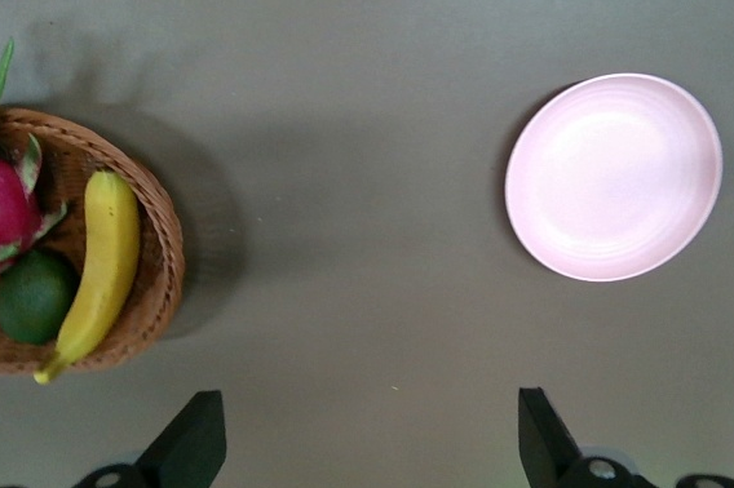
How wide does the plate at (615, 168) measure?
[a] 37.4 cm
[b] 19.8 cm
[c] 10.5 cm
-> [b] 19.8 cm
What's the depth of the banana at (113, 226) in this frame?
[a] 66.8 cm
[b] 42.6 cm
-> [b] 42.6 cm
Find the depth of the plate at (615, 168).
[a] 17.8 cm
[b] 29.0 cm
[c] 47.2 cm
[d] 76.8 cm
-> [c] 47.2 cm
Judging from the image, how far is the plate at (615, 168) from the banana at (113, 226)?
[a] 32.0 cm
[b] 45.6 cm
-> [b] 45.6 cm
